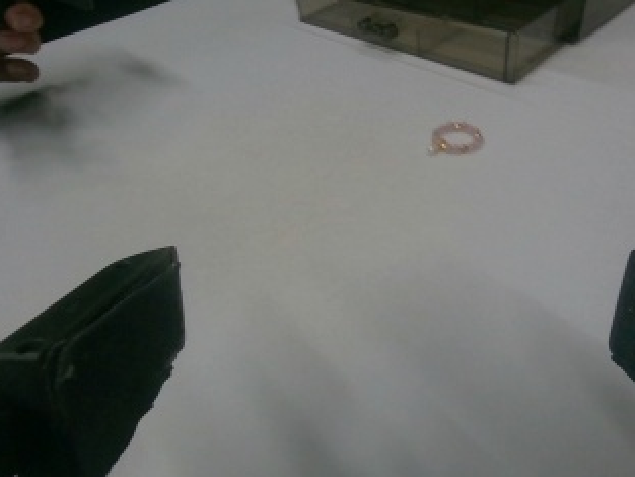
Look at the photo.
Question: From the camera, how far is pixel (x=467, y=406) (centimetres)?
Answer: 13.5 cm

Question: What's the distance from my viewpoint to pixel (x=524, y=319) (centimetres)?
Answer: 15.2 cm

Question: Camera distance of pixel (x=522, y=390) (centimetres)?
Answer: 13.5 cm

